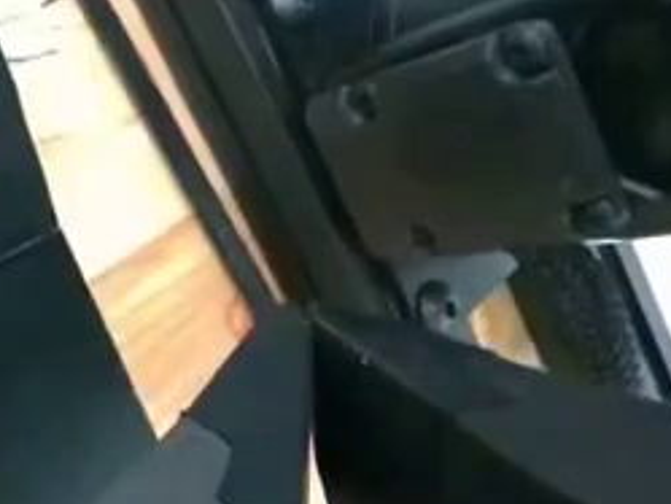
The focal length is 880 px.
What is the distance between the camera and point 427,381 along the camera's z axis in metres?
0.077

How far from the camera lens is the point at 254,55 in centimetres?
13.5

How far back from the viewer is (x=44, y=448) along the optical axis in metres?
0.118

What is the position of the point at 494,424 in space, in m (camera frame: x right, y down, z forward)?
(0.011, 0.012, 0.066)

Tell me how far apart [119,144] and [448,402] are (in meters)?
0.087

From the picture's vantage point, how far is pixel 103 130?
0.456 ft

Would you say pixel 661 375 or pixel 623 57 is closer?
pixel 623 57

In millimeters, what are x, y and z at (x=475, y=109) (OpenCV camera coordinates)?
(18, -19, 116)

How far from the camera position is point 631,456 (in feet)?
0.197

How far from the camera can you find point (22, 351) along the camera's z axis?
116mm

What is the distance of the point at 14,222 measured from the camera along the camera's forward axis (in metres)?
0.114

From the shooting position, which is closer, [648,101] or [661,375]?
[648,101]

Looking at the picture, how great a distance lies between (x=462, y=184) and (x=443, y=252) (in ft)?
0.042

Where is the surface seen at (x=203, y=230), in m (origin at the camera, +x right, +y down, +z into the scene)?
(-0.023, -0.004, 0.151)

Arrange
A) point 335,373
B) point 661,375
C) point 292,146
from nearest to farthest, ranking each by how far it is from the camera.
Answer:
point 335,373 → point 292,146 → point 661,375

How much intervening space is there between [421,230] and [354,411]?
51 mm

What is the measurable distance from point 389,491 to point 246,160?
0.079 meters

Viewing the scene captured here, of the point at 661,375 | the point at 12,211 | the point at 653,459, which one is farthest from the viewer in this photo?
the point at 661,375

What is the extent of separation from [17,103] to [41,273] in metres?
0.023

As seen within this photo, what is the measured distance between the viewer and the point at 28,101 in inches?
5.12

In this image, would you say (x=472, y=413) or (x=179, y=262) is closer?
(x=472, y=413)

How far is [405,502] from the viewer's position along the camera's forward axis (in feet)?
0.254
